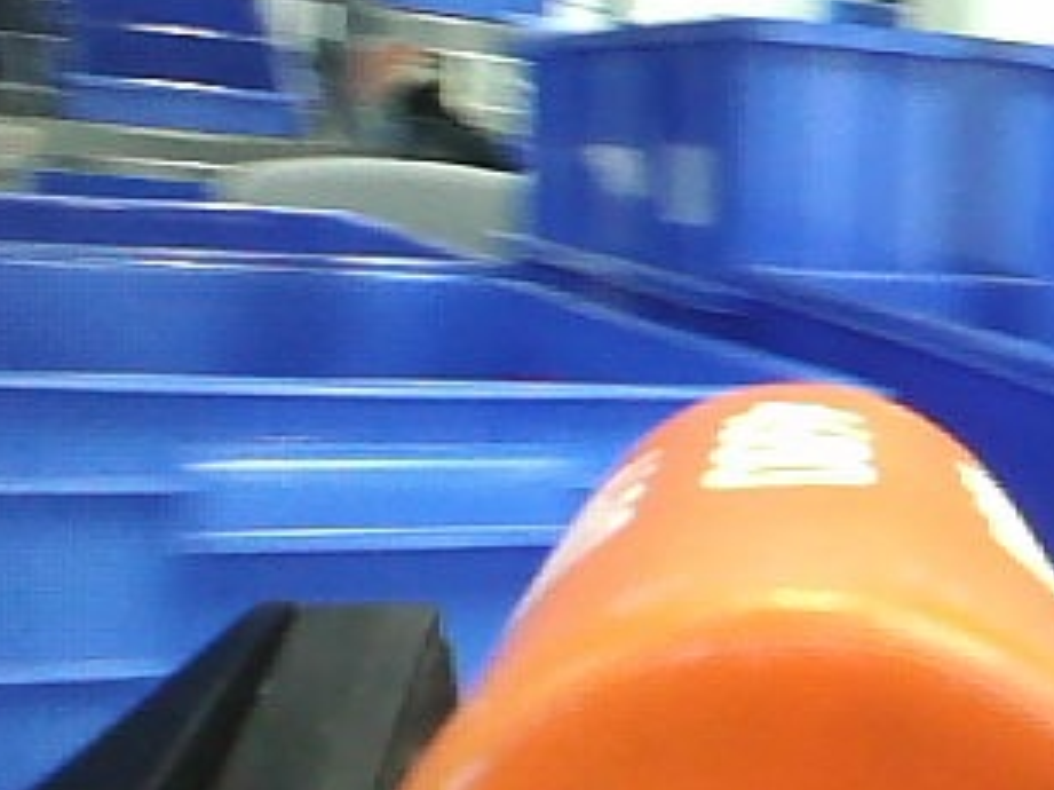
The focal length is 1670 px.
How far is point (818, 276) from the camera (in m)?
1.017
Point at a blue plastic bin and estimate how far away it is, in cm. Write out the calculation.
Position in the image: (739, 142)
Endpoints: (866, 29), (866, 269)
Size in pixels = 269 − 29 = 240 px
Physical size ≈ 14.9 cm
Distance from the camera = focal length × physical size ÷ size in pixels = 1670 × 14.9 ÷ 240 = 103.7 cm
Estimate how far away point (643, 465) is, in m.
0.144
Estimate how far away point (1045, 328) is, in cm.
106.0
